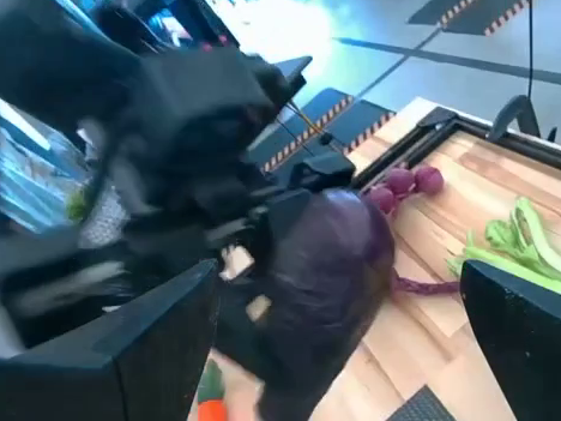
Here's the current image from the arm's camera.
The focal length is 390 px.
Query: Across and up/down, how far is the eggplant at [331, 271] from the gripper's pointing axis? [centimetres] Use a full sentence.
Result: The in-plane displacement from the gripper axis to the eggplant at [331, 271] amounts to 0.2 centimetres left and 2.8 centimetres down.
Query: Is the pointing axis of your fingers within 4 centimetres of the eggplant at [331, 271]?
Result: Yes
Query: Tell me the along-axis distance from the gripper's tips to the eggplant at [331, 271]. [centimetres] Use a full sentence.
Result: For the fingertips to be even with the eggplant at [331, 271], the arm must advance 5.0 centimetres.
